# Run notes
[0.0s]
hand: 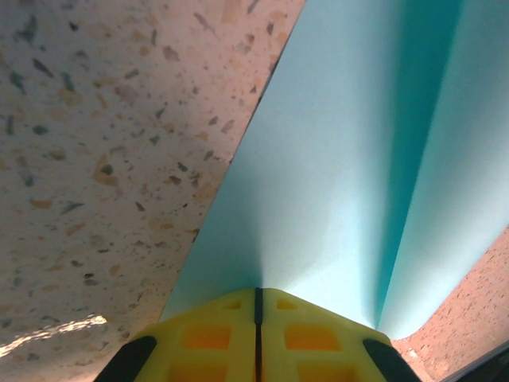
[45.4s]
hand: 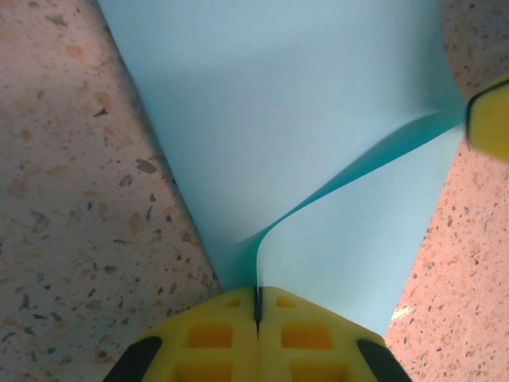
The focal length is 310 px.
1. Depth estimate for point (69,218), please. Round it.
7 centimeters
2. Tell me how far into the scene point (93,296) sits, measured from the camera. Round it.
8 centimeters
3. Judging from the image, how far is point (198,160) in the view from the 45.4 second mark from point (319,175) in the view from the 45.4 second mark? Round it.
4 centimeters
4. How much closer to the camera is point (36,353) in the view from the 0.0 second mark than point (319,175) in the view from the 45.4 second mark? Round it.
3 centimeters
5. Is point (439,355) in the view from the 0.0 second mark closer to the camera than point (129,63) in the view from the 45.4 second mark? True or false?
False
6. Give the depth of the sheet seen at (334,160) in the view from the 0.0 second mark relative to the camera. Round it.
8 centimeters
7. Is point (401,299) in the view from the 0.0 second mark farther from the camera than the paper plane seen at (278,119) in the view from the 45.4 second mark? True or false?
True
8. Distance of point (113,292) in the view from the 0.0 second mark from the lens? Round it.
7 centimeters
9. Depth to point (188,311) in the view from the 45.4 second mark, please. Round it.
7 centimeters
